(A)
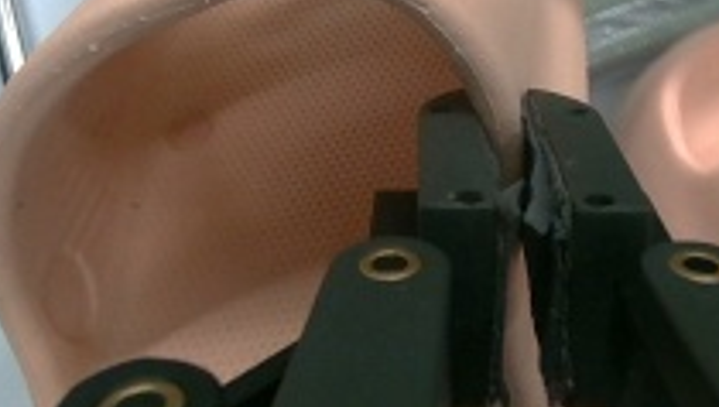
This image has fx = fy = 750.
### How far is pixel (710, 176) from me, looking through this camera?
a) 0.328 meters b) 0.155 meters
b)

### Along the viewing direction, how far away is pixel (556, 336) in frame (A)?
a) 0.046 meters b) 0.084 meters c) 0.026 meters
b)

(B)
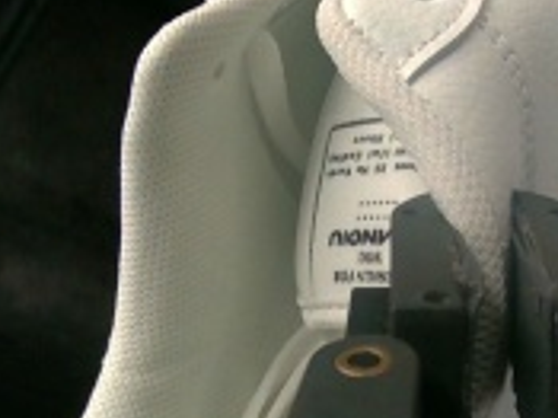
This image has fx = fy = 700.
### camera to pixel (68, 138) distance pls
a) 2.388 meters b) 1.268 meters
b)

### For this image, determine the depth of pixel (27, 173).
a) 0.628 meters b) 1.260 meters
b)

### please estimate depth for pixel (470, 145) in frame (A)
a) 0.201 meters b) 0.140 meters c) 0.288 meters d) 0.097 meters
d)

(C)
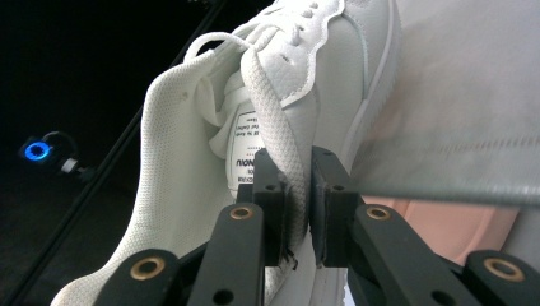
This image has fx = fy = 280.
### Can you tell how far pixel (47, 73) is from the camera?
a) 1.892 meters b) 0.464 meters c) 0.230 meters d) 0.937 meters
d)

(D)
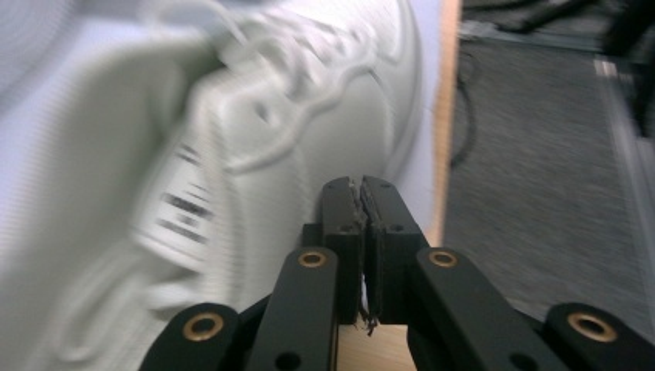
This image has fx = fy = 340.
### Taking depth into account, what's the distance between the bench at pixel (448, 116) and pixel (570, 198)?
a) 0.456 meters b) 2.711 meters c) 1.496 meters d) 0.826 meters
d)

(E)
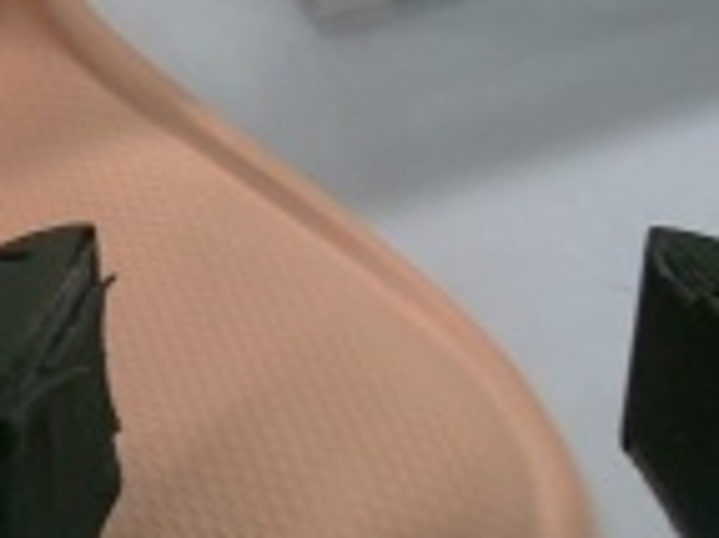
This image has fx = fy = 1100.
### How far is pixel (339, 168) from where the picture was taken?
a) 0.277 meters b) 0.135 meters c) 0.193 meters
c)

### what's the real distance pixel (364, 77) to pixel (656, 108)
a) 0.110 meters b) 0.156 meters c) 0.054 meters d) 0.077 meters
c)

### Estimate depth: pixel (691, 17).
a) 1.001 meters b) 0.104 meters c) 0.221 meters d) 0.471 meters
c)

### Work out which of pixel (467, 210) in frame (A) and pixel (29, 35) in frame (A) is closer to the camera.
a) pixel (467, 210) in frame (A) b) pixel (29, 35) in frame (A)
a)

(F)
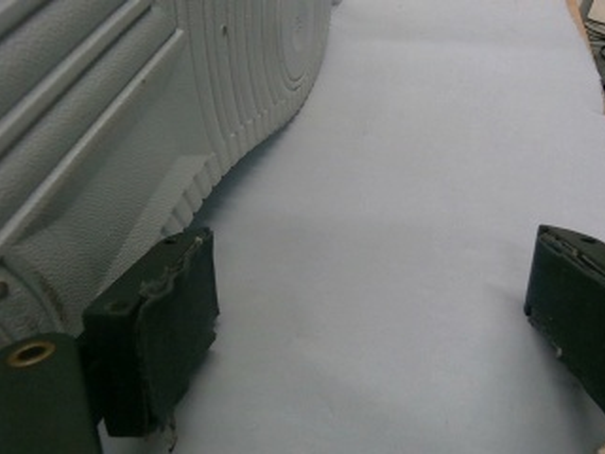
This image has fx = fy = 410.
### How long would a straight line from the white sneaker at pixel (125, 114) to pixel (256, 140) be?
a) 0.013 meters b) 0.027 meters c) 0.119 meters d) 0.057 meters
d)

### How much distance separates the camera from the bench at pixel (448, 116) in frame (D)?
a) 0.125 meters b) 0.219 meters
b)

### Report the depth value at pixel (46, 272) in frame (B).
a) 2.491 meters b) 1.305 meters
b)

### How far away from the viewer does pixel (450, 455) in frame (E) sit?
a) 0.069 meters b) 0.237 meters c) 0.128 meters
c)

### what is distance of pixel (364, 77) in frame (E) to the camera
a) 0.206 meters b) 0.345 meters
a)

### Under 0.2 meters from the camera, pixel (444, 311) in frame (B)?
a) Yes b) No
a)

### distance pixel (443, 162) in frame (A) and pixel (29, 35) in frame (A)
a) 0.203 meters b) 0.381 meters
a)

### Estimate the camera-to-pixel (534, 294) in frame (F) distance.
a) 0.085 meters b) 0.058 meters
a)

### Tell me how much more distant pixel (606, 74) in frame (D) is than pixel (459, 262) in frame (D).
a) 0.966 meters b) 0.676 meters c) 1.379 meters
a)

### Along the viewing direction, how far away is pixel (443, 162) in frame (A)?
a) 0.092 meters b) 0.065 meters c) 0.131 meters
a)

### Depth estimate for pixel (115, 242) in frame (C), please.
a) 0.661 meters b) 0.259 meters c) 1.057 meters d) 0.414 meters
c)

